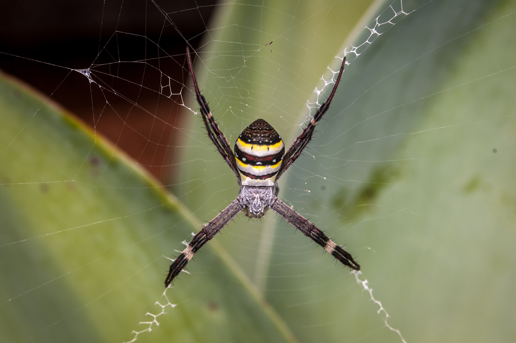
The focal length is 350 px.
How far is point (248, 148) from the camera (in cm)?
4.4
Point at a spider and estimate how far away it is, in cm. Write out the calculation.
Pixel: (257, 179)
Edges: (166, 286), (263, 121)
Span in pixels = √((263 − 166)² + (286 − 121)²) = 191 px
True span ≈ 2.7 cm
Distance from the camera = focal length × true span / span in pixels = 350 × 2.7 / 191 = 4.9 cm
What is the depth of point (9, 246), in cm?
3.1
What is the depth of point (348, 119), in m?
0.041
